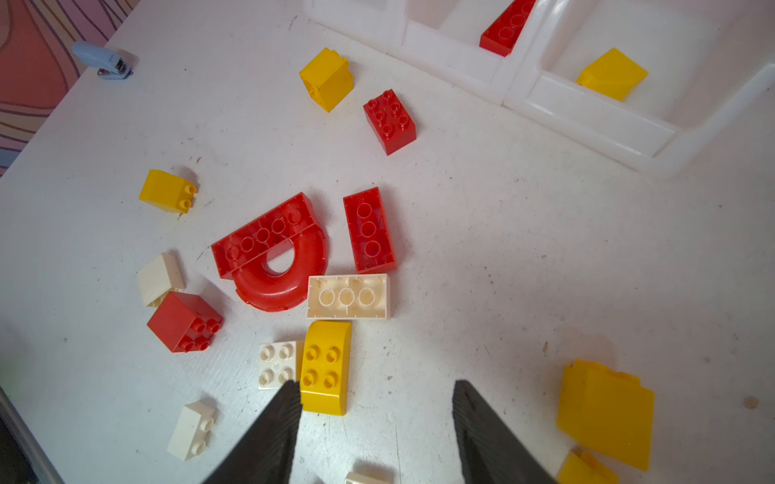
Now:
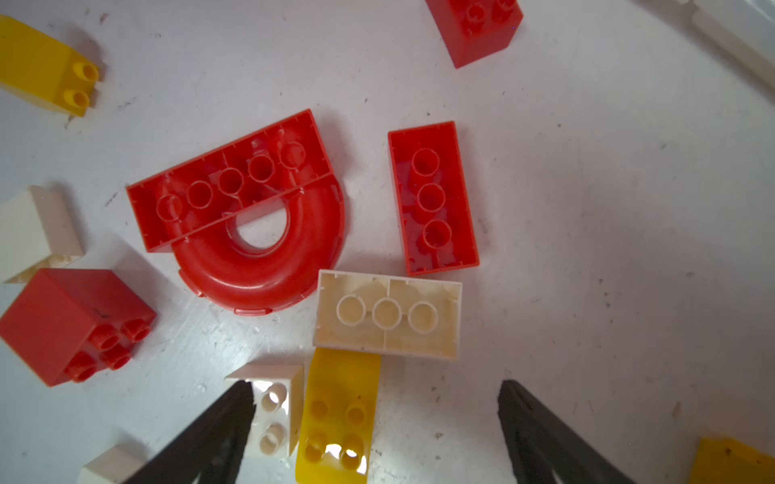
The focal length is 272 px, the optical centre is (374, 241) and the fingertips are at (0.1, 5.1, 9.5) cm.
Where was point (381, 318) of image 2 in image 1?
[343, 299]
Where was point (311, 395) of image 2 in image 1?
[306, 348]
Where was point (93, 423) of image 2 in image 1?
[187, 386]
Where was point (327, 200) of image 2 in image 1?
[315, 239]
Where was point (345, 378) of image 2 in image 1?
[325, 336]
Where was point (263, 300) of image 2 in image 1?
[282, 302]
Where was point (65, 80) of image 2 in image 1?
[180, 196]
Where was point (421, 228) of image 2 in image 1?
[363, 246]
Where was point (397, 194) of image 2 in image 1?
[349, 230]
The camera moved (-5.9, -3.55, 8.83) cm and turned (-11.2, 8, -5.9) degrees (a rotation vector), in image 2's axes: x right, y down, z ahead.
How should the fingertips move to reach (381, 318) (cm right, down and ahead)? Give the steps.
Same point in image 1: (343, 299)
Lens distortion: small
Corrected for the turn = (343, 299) rotated by (11.2, -8, 5.9) degrees = (302, 240)
Disparity in x = 302 − 381 = -79 px
Pixels from centre = 302 − 374 = -72 px
Depth = (focal length × move right − pixels from centre × move ahead) / disparity = (272 × (-5.9) − (-72) × 8.83) / (-79) = (-1604.8 − (-635.76)) / (-79) = -969.04 / (-79) = 12.3 cm
Right of the camera ≈ 0.3 cm
Down from the camera ≈ 3.2 cm
Offset = (right, down, depth) − fingertips = (0.3, 3.2, 12.3) − (0.1, 5.1, 9.5) = (0.2, -1.9, 2.8) cm
Is that point where the fingertips would close? no
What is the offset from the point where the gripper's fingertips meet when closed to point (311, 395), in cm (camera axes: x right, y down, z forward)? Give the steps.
Same point in image 1: (306, 348)
Lens distortion: small
Corrected for the turn = (306, 348) rotated by (11.2, -8, 5.9) degrees = (261, 285)
Disparity in y = 285 − 395 = -110 px
Pixels from centre = 285 − 241 = 44 px
Depth = (focal length × move down − pixels from centre × move ahead) / disparity = (272 × (-3.55) − 44 × 8.83) / (-110) = (-965.6 − 388.52) / (-110) = -1354.12 / (-110) = 12.3 cm
Right of the camera ≈ -2.9 cm
Down from the camera ≈ 6.4 cm
Offset = (right, down, depth) − fingertips = (-2.9, 6.4, 12.3) − (0.1, 5.1, 9.5) = (-3.0, 1.3, 2.8) cm
Is that point where the fingertips would close? no
